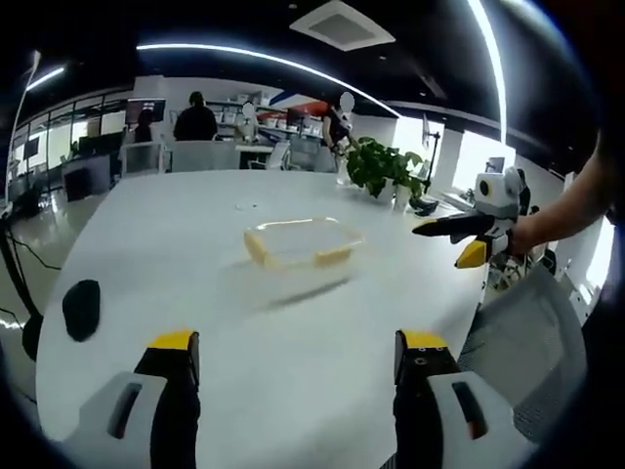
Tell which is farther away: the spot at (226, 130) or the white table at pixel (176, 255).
spot at (226, 130)
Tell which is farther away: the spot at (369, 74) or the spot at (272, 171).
spot at (369, 74)
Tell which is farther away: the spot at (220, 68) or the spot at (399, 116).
spot at (399, 116)
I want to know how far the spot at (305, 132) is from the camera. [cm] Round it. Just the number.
455
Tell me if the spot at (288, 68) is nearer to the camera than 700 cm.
Yes
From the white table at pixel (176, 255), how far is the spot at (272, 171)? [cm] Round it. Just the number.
94
